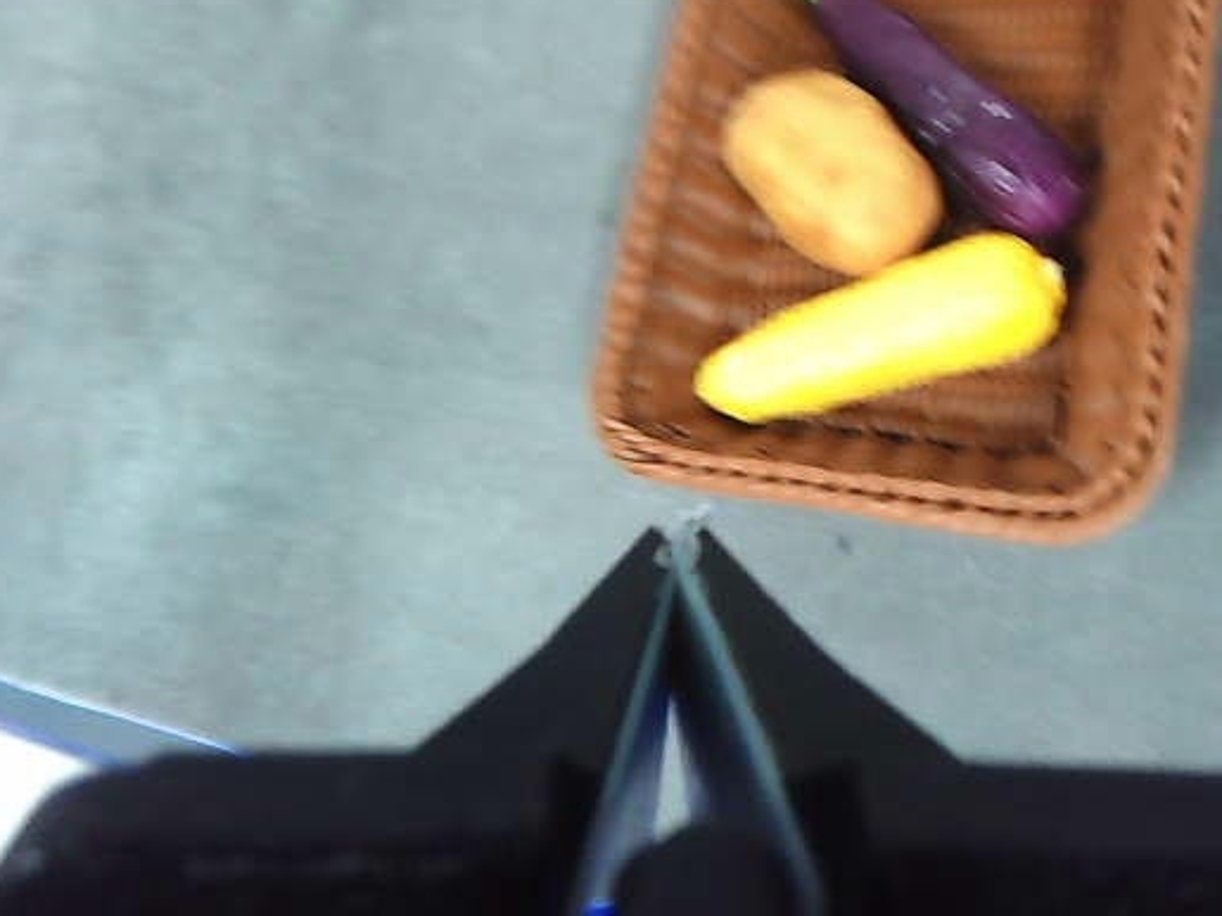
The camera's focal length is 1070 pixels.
The true length of the yellow vegetable near 888,328, not its pixel size, is 137 mm.
The real width of the yellow vegetable near 888,328 is roughly 41 mm.
The estimated depth of the yellow vegetable near 888,328 from the camera is 371 mm.
